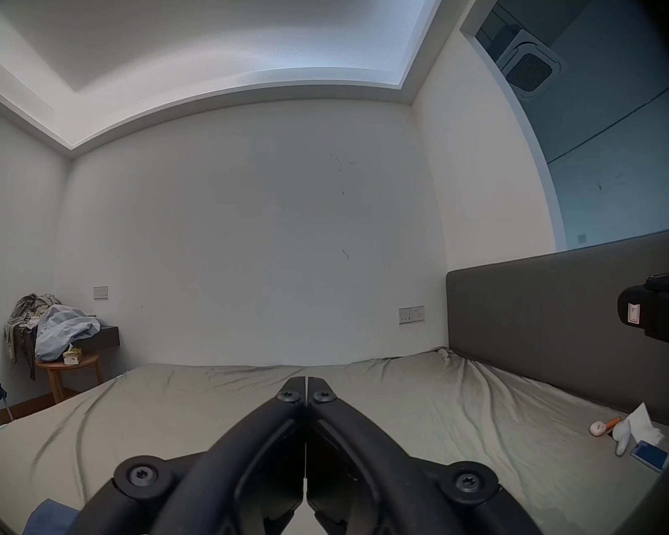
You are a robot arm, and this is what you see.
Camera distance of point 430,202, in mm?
The camera is separated from point 430,202 by 1529 mm.

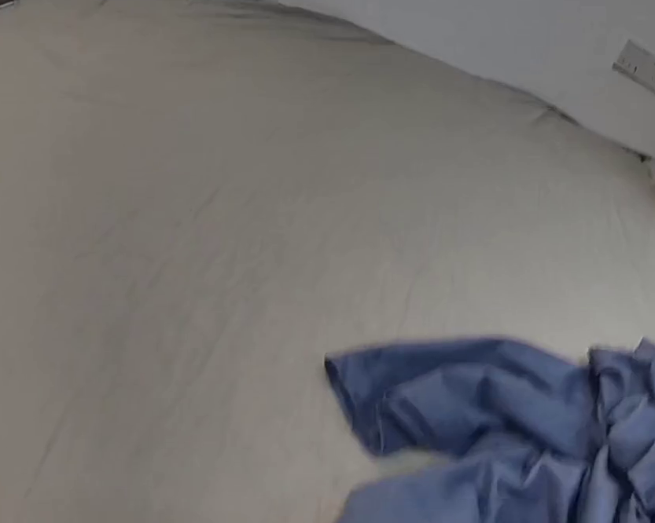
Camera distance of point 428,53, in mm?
The camera is separated from point 428,53 by 1176 mm.

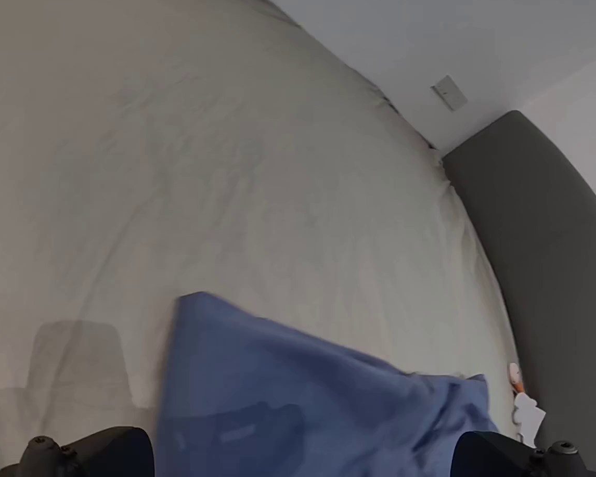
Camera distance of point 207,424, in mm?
The camera is separated from point 207,424 by 138 mm.

